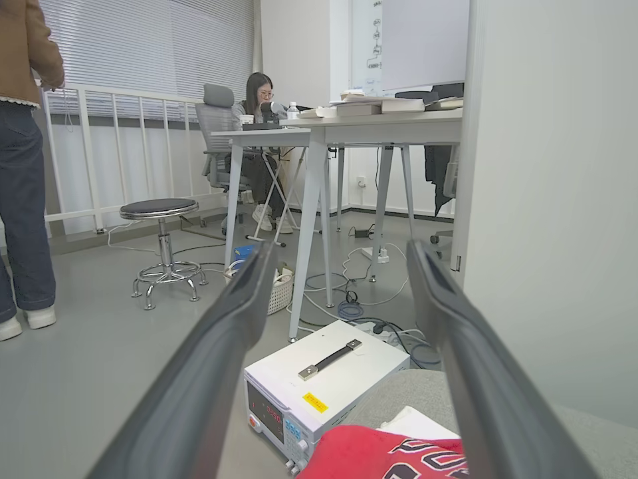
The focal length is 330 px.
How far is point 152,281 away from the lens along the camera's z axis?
148.7cm

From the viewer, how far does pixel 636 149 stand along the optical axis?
1.477 feet

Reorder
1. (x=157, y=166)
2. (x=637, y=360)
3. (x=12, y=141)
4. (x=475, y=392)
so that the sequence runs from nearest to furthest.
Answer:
(x=475, y=392)
(x=637, y=360)
(x=12, y=141)
(x=157, y=166)

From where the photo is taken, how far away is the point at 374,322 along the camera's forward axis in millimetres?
1306

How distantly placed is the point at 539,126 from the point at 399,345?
0.802 m

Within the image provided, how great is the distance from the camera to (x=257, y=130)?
4.465 feet

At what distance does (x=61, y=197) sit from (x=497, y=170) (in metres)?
2.681

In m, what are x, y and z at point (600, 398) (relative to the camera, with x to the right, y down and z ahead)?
(0.505, 0.286, 0.557)

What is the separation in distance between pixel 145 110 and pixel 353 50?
188.4cm

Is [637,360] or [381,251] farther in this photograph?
[381,251]

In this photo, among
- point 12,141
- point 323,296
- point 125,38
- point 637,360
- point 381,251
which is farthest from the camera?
point 125,38

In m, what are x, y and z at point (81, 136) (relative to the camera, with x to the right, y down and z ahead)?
(-1.656, -0.722, 2.222)

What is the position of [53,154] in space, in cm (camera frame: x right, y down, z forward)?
(-175.7, -56.6, 210.6)

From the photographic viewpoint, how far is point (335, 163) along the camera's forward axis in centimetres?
281.9

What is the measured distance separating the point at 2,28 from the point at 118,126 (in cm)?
158.0

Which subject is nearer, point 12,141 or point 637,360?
point 637,360

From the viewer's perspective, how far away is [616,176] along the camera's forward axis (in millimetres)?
473

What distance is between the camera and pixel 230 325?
0.075m

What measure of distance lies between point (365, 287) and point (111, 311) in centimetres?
119.5

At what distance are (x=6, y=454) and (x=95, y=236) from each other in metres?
1.901

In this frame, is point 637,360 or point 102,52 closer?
point 637,360

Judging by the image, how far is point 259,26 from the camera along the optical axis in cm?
309.4

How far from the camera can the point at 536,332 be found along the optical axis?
0.601 metres
